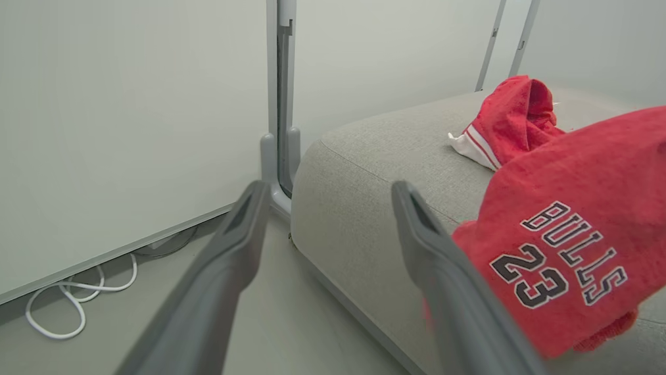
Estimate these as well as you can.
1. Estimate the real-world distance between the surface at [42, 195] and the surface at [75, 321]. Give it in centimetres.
around 24.3 centimeters
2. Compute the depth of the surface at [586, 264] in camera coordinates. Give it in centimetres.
around 16.7 centimeters
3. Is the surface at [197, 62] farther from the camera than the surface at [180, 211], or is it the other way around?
the surface at [180, 211]
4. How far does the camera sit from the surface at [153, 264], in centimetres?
around 72.3 centimeters
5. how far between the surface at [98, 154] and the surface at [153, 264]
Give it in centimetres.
around 28.5 centimeters
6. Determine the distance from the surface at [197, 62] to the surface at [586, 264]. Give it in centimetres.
around 64.1 centimeters
